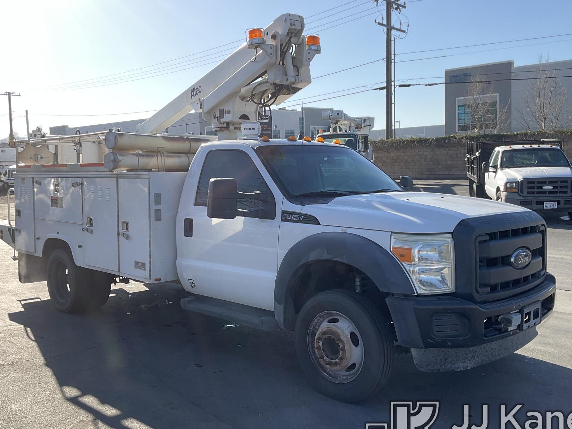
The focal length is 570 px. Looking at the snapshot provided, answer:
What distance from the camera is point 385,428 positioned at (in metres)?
4.09

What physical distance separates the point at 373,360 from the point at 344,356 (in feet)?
0.98

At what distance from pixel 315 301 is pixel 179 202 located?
2110mm

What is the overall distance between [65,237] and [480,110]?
47277 millimetres

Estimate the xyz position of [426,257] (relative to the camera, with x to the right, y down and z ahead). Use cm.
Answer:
(99, 30, 406)

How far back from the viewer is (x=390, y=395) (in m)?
4.65

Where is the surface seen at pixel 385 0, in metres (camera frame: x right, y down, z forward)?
(6.00, -12.94, 34.66)

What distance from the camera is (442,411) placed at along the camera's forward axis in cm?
436

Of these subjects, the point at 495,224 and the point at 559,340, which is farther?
the point at 559,340

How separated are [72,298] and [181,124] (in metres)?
5.20

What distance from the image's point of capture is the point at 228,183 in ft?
15.6

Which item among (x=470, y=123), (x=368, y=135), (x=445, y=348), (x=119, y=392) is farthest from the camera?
(x=470, y=123)

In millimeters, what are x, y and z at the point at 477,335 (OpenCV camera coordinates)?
(1317, 829, 3970)

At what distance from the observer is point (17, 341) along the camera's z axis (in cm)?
617

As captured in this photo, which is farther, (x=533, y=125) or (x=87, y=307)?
(x=533, y=125)

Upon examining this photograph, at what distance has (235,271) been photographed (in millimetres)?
5246

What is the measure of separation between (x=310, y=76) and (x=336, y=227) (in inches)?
177

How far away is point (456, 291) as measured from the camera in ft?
13.2

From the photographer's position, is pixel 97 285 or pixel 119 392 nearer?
pixel 119 392

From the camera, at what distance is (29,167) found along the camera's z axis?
784 centimetres

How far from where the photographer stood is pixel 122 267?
6169 millimetres

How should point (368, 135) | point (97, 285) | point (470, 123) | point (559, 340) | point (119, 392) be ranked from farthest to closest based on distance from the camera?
point (470, 123), point (368, 135), point (97, 285), point (559, 340), point (119, 392)

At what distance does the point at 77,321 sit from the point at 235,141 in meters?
3.15
